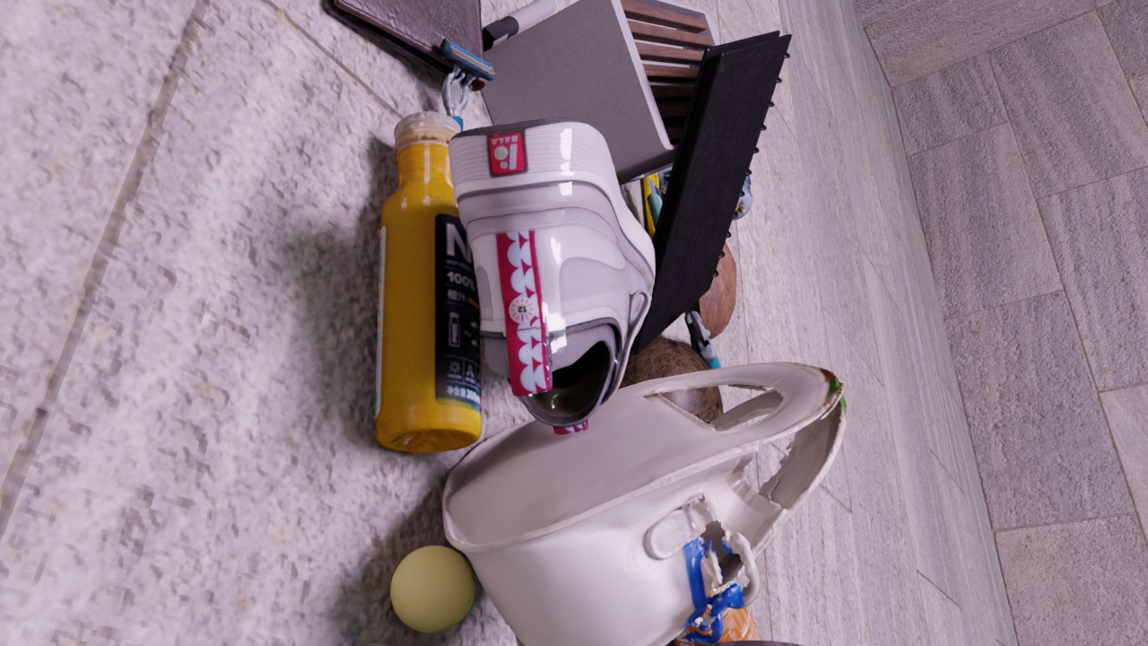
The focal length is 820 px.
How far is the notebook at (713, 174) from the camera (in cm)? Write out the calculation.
Edge pixels: (746, 38), (658, 335)
Physical span ~ 24.3 cm
Span in the image = sqrt((746 - 658)**2 + (335 - 38)**2) = 310 px
Depth = focal length * physical span / span in the image = 820 * 24.3 / 310 = 64.3 cm
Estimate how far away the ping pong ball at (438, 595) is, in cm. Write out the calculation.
Edge pixels: (433, 545), (433, 634)
Physical span ~ 4.2 cm
Span in the image = 634 - 545 = 89 px
Depth = focal length * physical span / span in the image = 820 * 4.2 / 89 = 38.7 cm
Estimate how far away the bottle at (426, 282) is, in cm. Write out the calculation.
Edge pixels: (428, 110), (426, 453)
Physical span ~ 18.5 cm
Span in the image = sqrt((428 - 426)**2 + (453 - 110)**2) = 343 px
Depth = focal length * physical span / span in the image = 820 * 18.5 / 343 = 44.2 cm
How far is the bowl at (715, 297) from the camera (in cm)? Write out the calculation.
Edge pixels: (725, 244), (711, 338)
Physical span ~ 9.6 cm
Span in the image = sqrt((725 - 711)**2 + (338 - 244)**2) = 95 px
Depth = focal length * physical span / span in the image = 820 * 9.6 / 95 = 82.9 cm
